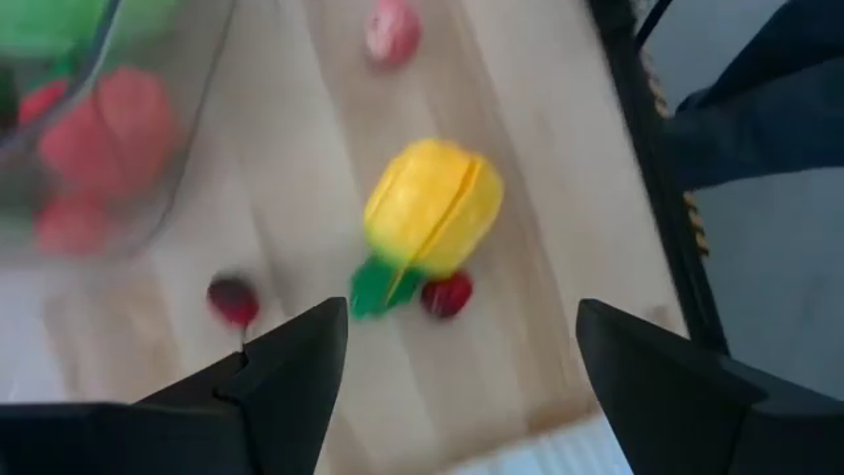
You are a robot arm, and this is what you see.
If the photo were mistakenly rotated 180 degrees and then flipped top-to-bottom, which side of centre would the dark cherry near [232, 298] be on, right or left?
right

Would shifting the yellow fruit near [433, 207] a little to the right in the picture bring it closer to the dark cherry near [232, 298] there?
no

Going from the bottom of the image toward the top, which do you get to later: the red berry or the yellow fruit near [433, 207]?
the yellow fruit

